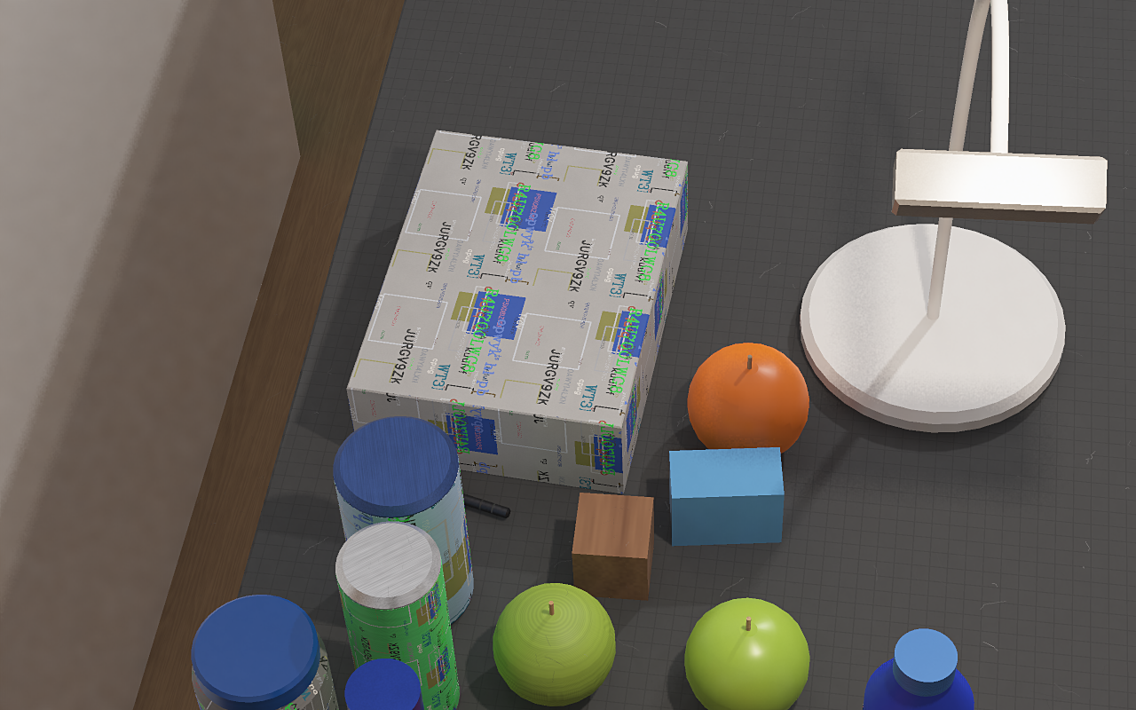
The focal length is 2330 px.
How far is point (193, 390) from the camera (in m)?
2.435
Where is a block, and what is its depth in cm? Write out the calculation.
Pixel: (726, 496)
Opposite edges: (669, 498), (784, 494)
Apparent size = √((784 − 669)² + (498 − 494)²) = 115 px
True size ≈ 6.3 cm
Depth = focal length × true size / apparent size = 2330 × 6.3 / 115 = 127.6 cm
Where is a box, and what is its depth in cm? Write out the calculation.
Pixel: (527, 306)
Opposite edges: (388, 270), (661, 336)
Apparent size = √((661 − 388)² + (336 − 270)²) = 281 px
True size ≈ 16.7 cm
Depth = focal length × true size / apparent size = 2330 × 16.7 / 281 = 138.5 cm
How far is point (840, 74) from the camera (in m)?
1.562
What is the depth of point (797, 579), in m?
1.305
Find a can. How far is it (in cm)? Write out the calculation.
Pixel: (399, 606)
Opposite edges: (346, 626), (448, 611)
Apparent size = √((448 − 346)² + (626 − 611)²) = 103 px
True size ≈ 5.2 cm
Depth = focal length × true size / apparent size = 2330 × 5.2 / 103 = 117.6 cm
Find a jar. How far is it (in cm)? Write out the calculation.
Pixel: (261, 658)
Opposite edges: (192, 652), (326, 652)
Apparent size = 326 − 192 = 134 px
True size ≈ 6.7 cm
Depth = focal length × true size / apparent size = 2330 × 6.7 / 134 = 116.5 cm
